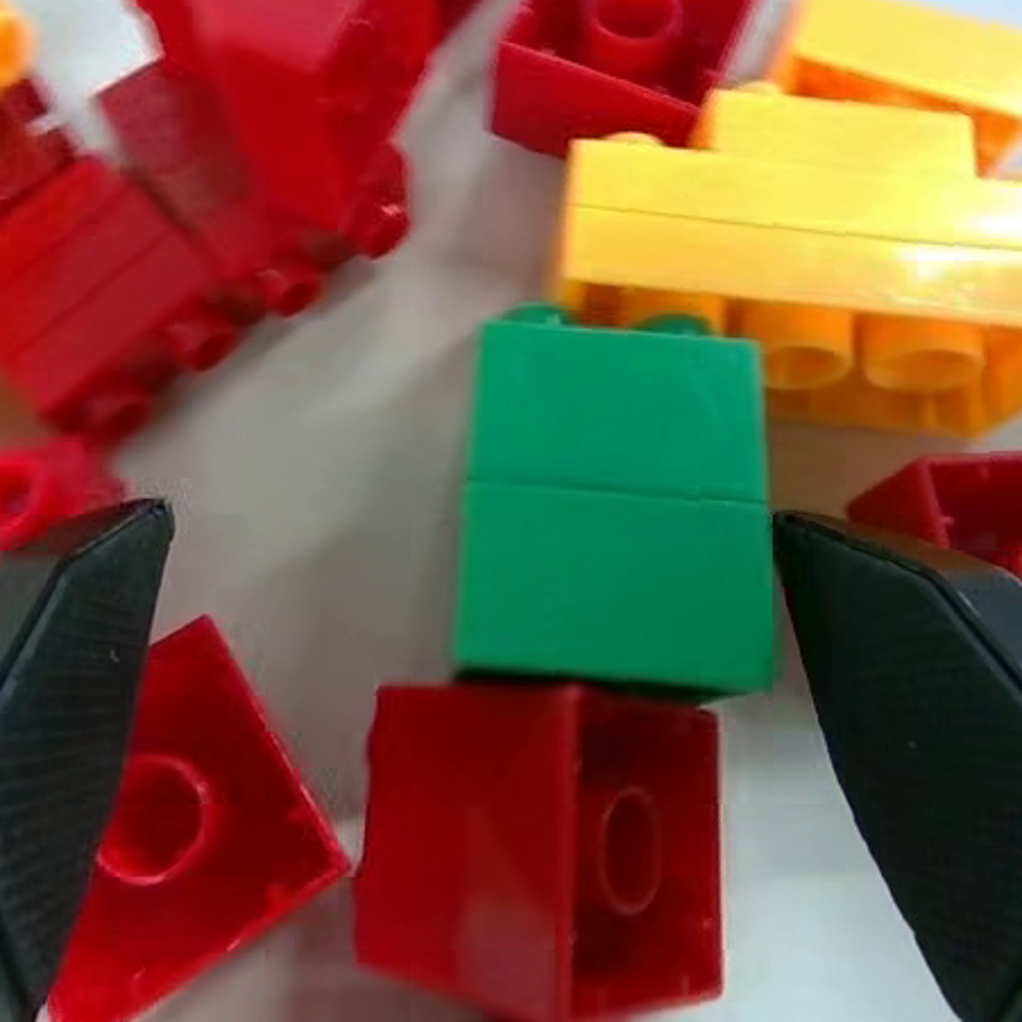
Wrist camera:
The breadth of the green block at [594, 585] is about 0.019m.
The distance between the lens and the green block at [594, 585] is 0.089m.
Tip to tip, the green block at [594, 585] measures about 0.031m.
